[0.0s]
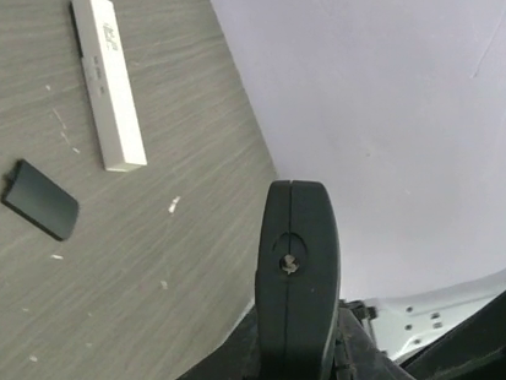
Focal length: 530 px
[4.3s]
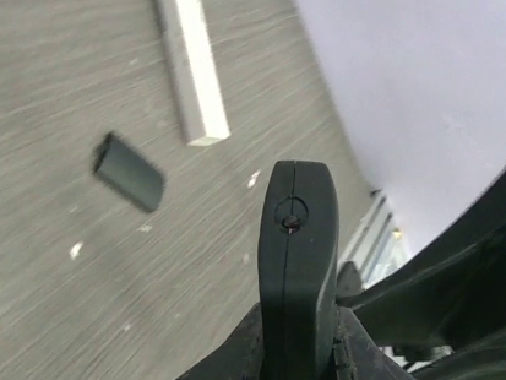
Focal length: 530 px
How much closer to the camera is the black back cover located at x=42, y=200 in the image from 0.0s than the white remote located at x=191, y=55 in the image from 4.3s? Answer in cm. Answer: 7.0
